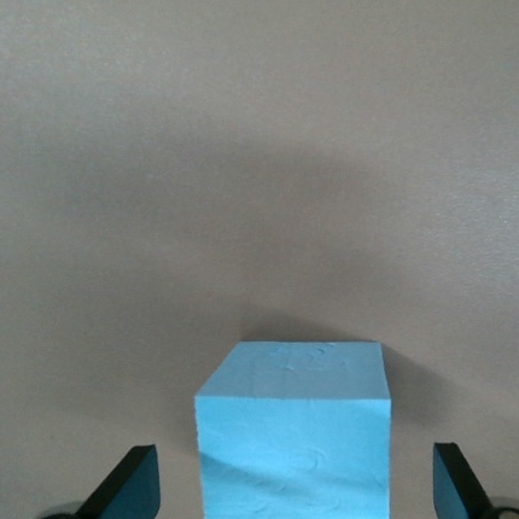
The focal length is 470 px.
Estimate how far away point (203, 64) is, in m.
0.182
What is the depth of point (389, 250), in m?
0.190
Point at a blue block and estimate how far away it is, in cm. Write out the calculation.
Location: (292, 415)
Endpoints: (200, 453), (387, 455)
Size in the image = sqrt((387 - 200)^2 + (455 - 453)^2) = 187 px
Actual size: about 5.8 cm
Depth = focal length * actual size / size in the image = 470 * 5.8 / 187 = 14.6 cm
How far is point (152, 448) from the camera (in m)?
0.148
